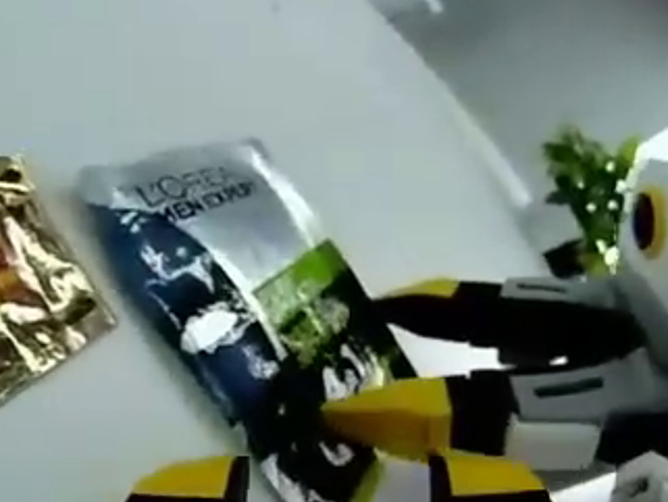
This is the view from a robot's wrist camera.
Is pixel (417, 113) out past 0.31 m from the camera? yes
Relative to the camera, is pixel (57, 117) nearer than pixel (123, 38)? yes
Estimate, in the real 3D scene, the distance from pixel (171, 436) to pixel (456, 17). I'd say 3.346 m.
How far does pixel (171, 436) lie from the point of view of this shot? Estimated at 0.111 m.
